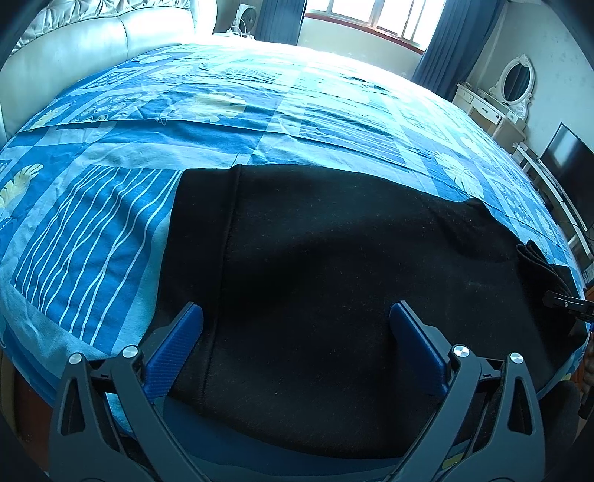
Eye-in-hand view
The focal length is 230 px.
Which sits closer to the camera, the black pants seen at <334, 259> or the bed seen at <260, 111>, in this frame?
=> black pants
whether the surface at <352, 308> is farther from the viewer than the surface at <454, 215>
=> no
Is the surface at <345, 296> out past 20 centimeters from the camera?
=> no
